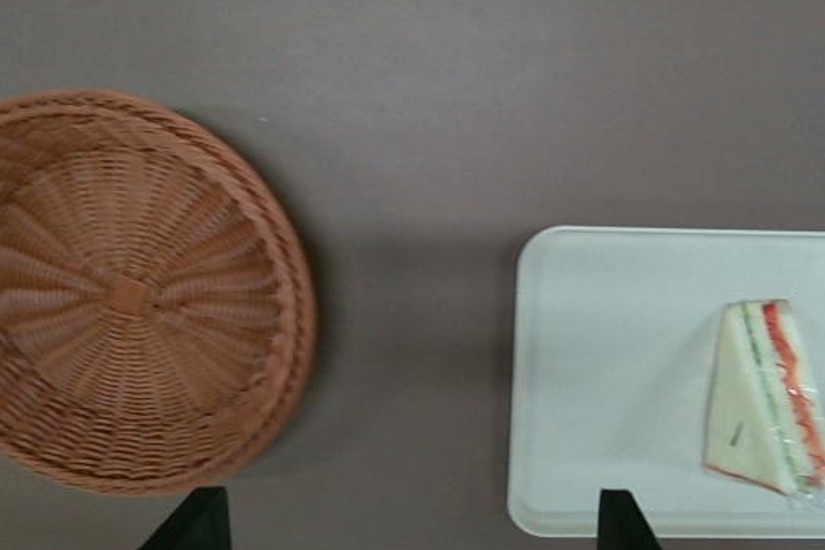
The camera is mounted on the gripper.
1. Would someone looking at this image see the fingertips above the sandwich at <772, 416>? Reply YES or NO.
NO
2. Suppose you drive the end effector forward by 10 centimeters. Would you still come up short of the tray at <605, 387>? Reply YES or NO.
YES
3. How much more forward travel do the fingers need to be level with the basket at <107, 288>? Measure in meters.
0.319 meters
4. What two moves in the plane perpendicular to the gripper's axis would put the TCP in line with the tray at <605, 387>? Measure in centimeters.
12.8 centimeters to the right, then 7.8 centimeters down
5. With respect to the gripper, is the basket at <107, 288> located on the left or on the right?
left
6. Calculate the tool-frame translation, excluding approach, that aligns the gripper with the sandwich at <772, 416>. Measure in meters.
0.229 meters to the right, then 0.077 meters down
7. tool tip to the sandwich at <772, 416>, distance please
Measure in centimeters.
35.7 centimeters
